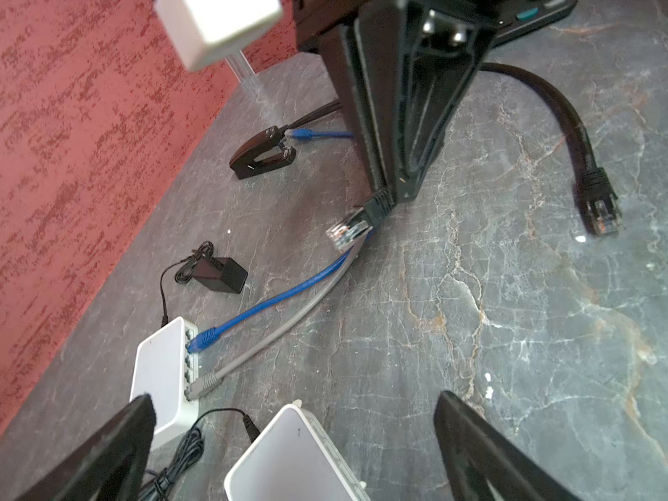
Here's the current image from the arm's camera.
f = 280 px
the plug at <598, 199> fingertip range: 21.9 cm
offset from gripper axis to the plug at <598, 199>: right 19.0 cm, up 3.4 cm
